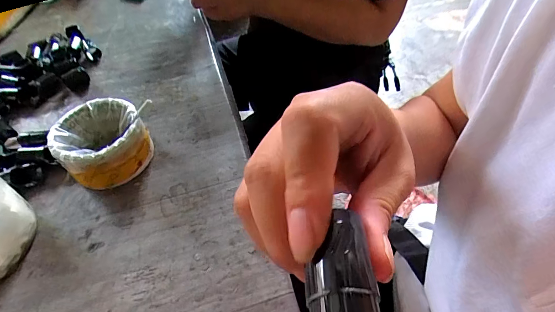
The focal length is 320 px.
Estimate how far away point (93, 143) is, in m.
0.312
